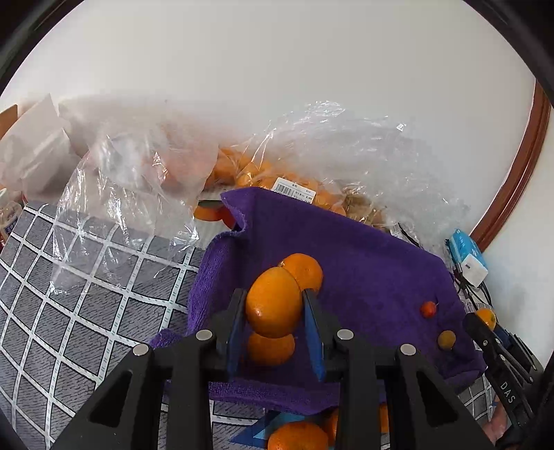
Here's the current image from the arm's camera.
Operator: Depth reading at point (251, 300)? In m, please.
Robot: Approximately 0.103 m.
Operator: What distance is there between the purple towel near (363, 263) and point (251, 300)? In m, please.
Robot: Approximately 0.197 m.
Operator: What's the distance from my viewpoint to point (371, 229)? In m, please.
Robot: Approximately 0.259 m.
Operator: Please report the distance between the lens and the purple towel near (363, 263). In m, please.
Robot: Approximately 0.255 m.
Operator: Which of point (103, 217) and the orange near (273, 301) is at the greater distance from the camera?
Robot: Point (103, 217).
